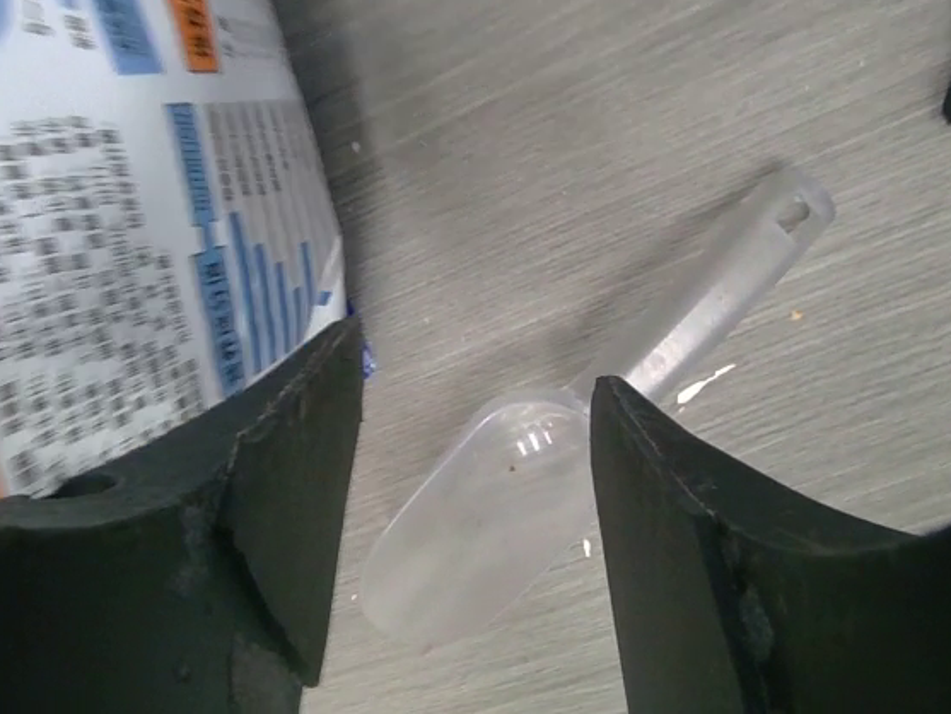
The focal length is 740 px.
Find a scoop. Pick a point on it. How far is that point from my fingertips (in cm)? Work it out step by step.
Where the fingertips would meet: at (470, 390), depth ≈ 14.9 cm
Scoop: at (499, 509), depth ≈ 32.4 cm
Forward = object depth − fingertip depth = 32.4 − 14.9 = 17.5 cm
Right of the fingertips ≈ 0.9 cm
Down from the fingertips ≈ 7.2 cm
Straight-line distance = √(forward² + right² + down²) = √(17.5² + 0.9² + 7.2²) = 18.9 cm
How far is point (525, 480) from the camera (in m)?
0.32
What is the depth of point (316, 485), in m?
0.12
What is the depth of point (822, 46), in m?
0.26
